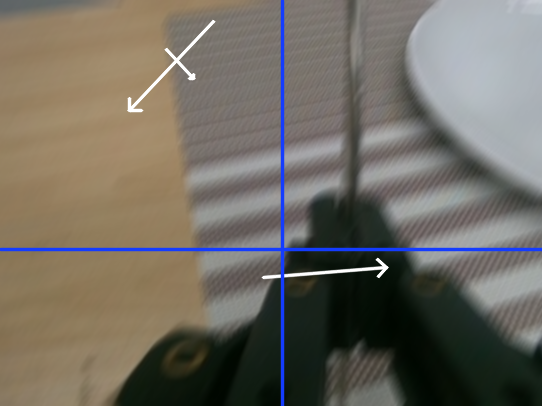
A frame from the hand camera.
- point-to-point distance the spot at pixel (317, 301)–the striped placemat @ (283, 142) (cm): 13.2
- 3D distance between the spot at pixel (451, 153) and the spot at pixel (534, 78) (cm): 8.2
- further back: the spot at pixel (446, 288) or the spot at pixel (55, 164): spot at pixel (55, 164)
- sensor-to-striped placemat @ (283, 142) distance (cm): 18.9
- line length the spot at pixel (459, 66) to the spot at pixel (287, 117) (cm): 10.7
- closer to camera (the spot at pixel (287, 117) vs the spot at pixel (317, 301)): spot at pixel (317, 301)
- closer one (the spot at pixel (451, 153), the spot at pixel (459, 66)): spot at pixel (451, 153)
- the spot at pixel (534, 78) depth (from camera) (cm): 19.9
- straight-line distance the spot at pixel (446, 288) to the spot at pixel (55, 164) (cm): 19.0
